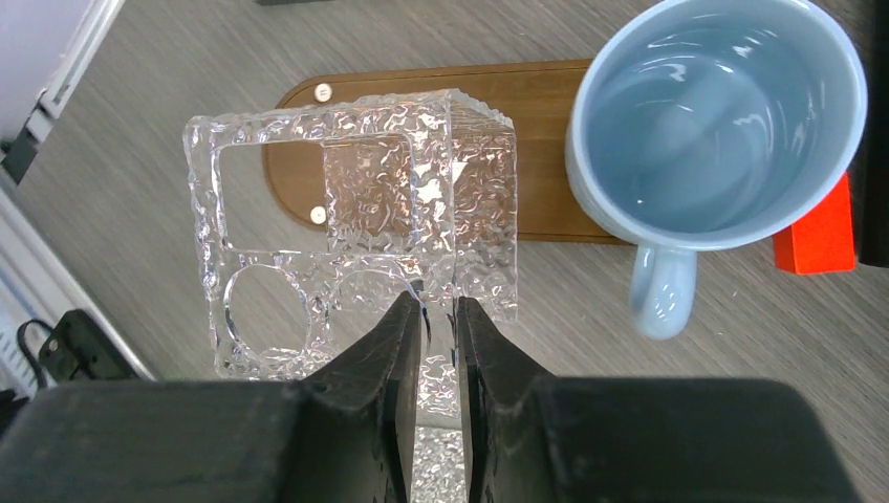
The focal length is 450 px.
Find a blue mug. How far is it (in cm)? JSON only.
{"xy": [723, 126], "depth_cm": 22.1}
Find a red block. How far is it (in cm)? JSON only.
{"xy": [818, 236], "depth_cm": 22.3}
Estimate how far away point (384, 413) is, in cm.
6.5
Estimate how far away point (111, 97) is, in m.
0.37
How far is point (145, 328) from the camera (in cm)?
38.5
